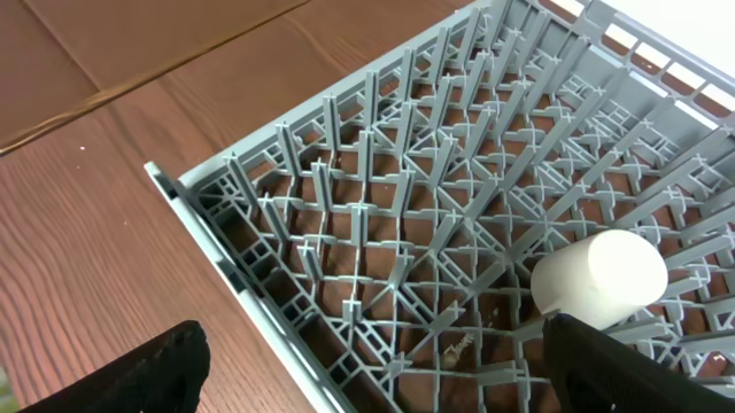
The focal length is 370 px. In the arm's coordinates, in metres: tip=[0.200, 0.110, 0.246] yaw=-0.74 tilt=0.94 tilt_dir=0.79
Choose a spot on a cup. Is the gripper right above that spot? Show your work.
Cup: pixel (598, 279)
Spot straight below the gripper: (350, 382)
Offset right in the image ≈ 0.174 m
Offset up in the image ≈ 0.064 m
Image right, in the arm's axes = (cos(yaw), sin(yaw)) = (cos(-0.74), sin(-0.74)) = (0.738, -0.674)
Image up, in the arm's axes = (-sin(yaw), cos(yaw)) = (0.674, 0.738)
Move = offset right * image right + offset up * image up = 0.174 * (0.738, -0.674) + 0.064 * (0.674, 0.738) = (0.172, -0.070) m
Target = tip + move = (0.200, 0.110) + (0.172, -0.070) = (0.372, 0.040) m
Distance to move = sqrt(0.172^2 + (-0.070)^2) = 0.186 m
Lined up (within 0.02 m)? 0.186 >= 0.02, so no
